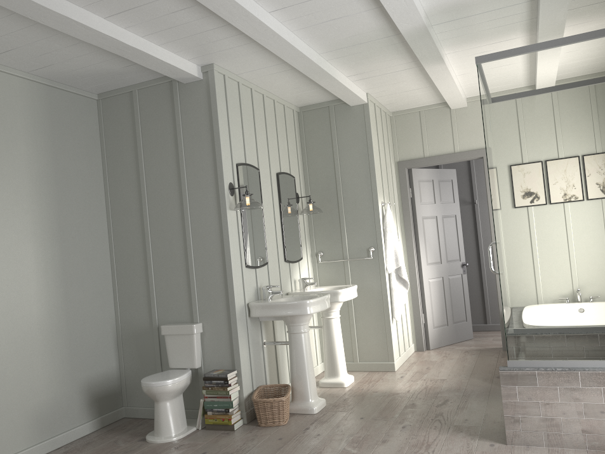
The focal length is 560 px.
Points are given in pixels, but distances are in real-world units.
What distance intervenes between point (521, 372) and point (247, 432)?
1900mm

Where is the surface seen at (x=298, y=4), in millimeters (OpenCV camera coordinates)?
(-28, -1364, 3478)

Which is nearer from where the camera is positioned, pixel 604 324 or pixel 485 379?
pixel 604 324

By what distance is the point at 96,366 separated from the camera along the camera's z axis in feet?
14.5

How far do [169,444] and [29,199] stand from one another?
2.03 metres

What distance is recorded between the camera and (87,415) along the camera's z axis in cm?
427

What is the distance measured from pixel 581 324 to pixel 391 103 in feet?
11.5

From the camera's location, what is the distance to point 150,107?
15.0 feet

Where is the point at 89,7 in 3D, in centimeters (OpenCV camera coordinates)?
(-122, -126, 317)

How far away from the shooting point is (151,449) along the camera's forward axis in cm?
379

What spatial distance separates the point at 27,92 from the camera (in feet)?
13.3

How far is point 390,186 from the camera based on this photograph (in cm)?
621

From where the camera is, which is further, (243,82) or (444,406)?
(243,82)

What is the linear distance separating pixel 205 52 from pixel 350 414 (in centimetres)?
291

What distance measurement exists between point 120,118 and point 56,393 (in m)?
2.27

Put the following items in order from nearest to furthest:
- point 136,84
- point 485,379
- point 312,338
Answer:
point 136,84 → point 485,379 → point 312,338

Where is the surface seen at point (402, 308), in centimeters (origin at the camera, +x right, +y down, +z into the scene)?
(110, 89, 624)

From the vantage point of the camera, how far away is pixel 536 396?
133 inches

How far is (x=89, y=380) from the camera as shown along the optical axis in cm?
432

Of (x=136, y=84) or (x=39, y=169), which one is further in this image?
(x=136, y=84)

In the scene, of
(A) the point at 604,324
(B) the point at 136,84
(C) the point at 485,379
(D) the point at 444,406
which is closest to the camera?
(A) the point at 604,324

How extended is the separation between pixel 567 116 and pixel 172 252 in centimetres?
293

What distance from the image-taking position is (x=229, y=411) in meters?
4.07
